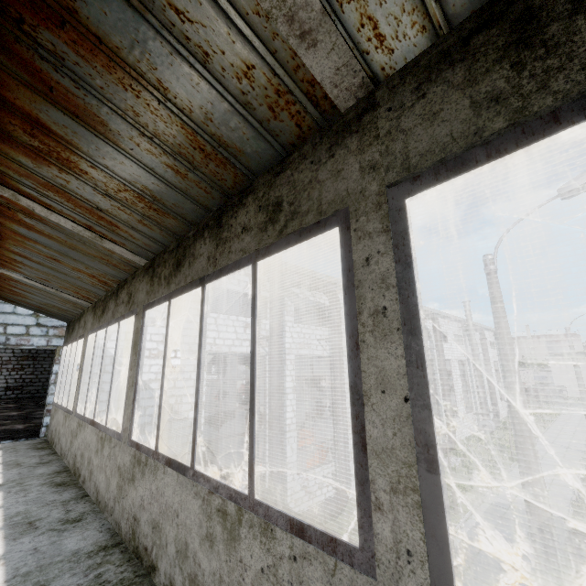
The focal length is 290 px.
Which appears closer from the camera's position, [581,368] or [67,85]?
[67,85]

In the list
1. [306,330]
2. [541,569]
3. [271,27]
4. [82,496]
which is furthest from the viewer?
[306,330]

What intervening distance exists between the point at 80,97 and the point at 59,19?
0.43m

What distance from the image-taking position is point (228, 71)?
5.06 ft

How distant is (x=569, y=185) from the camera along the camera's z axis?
645 cm

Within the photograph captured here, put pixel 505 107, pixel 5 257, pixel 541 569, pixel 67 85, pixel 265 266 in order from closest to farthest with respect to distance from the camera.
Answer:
pixel 505 107 → pixel 67 85 → pixel 5 257 → pixel 541 569 → pixel 265 266

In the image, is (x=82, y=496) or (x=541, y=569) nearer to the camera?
(x=82, y=496)

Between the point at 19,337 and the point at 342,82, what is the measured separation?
9542mm

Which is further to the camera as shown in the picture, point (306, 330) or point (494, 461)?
point (494, 461)

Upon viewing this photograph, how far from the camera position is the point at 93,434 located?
4191 mm

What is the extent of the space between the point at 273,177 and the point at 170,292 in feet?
5.53

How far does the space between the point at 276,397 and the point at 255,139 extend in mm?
10509

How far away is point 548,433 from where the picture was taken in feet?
90.4

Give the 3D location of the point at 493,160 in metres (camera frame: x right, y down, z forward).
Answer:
(0.70, -0.46, 1.03)

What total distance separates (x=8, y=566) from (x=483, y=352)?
38.8m

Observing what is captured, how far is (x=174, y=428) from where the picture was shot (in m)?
9.52

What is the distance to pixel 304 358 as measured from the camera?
38781 millimetres

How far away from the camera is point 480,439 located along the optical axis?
2491 cm

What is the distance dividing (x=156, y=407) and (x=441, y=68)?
10.5m

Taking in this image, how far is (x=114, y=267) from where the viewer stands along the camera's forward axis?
4102 mm

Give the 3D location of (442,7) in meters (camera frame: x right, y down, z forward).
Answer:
(0.60, -1.14, 1.17)

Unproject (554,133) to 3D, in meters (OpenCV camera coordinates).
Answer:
(0.81, -0.50, 0.91)

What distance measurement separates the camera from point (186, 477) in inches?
84.7
